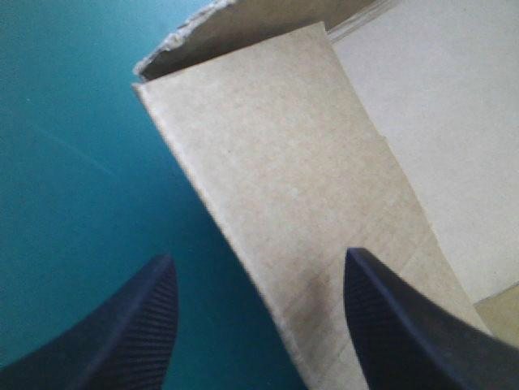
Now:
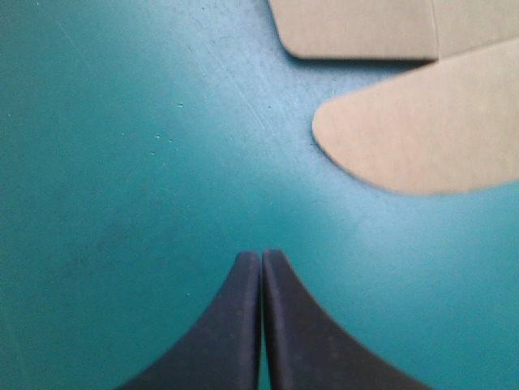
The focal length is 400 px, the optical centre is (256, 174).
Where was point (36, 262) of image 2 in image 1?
out of view
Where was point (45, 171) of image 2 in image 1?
out of view
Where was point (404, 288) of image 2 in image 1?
out of view
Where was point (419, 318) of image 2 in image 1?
out of view
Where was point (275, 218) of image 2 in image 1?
out of view
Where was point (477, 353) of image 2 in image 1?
out of view
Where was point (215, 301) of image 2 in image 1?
on the gripper
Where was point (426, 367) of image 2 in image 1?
out of view
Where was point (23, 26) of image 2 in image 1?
out of view
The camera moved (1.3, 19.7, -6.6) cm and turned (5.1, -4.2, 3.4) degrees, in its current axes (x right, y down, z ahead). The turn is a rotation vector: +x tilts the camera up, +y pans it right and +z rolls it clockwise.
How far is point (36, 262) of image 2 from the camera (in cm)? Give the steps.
Same point in image 1: out of view, so can't triangulate
Depth by eye ≈ 29.8 cm
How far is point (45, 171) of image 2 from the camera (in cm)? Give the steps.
Same point in image 1: out of view, so can't triangulate
Depth by eye ≈ 29.9 cm
